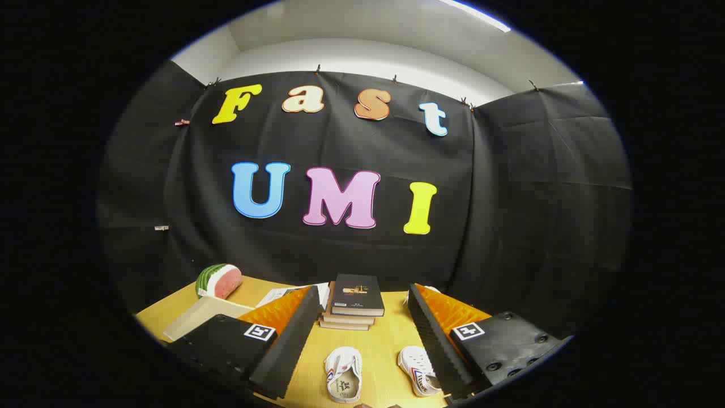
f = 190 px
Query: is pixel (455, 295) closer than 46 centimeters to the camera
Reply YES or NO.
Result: NO
